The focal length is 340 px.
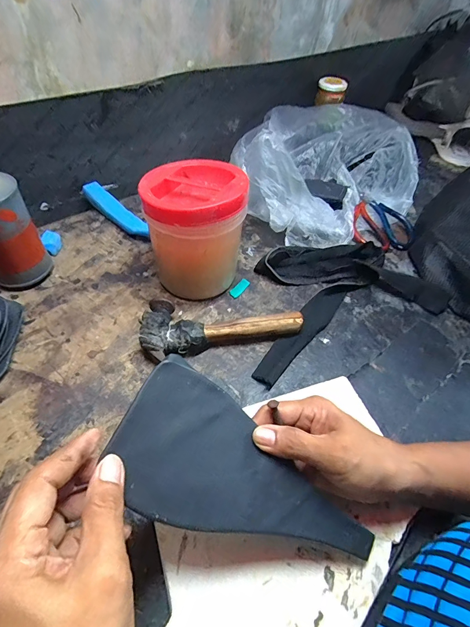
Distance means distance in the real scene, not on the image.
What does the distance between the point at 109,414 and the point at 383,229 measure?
1.637 feet

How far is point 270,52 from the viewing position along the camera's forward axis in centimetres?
62.1

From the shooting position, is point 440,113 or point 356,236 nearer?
point 356,236

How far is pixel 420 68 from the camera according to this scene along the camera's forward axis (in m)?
0.780

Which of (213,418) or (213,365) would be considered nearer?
(213,418)

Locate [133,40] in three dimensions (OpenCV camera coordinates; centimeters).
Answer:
(-14.7, -39.5, 48.7)

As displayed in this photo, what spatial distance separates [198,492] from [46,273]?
1.227ft

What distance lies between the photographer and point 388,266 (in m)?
0.525

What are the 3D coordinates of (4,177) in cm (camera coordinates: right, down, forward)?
(-25.8, -15.3, 37.7)

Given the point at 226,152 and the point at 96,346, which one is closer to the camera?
the point at 96,346

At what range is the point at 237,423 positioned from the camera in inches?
9.73

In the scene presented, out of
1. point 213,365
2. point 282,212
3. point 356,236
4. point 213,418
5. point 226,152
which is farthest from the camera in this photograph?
point 226,152

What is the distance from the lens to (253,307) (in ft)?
1.477

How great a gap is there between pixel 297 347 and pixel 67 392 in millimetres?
260

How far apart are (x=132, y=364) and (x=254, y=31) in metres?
0.594

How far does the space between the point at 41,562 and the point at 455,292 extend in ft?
1.720

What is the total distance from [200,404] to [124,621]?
0.389ft

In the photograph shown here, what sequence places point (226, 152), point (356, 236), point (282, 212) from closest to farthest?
point (282, 212) → point (356, 236) → point (226, 152)

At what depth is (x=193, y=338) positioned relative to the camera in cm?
37.8

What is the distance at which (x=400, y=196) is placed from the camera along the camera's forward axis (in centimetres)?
59.6

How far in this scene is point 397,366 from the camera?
1.330ft

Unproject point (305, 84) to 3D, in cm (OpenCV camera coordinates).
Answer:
(14.5, -47.3, 69.6)

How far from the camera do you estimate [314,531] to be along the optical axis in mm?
240
